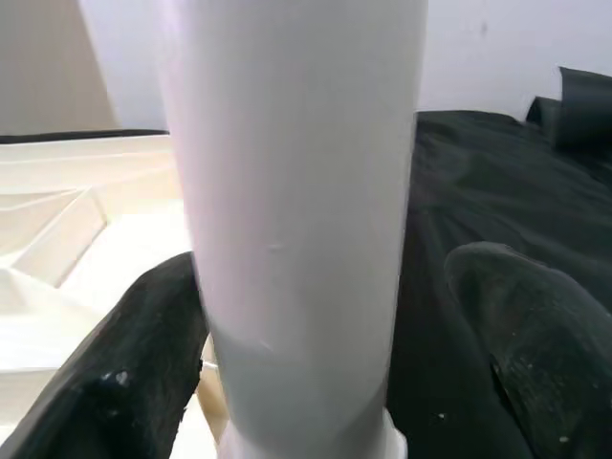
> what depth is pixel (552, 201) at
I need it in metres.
0.288m, roughly.
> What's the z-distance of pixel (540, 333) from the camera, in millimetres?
Close to 65mm.
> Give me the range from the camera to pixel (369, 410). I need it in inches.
Approximately 3.0in.
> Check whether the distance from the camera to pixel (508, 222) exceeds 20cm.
Yes.
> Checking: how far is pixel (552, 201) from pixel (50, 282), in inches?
I'd say 13.5in.
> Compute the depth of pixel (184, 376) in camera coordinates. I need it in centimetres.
I'd estimate 6.7cm.
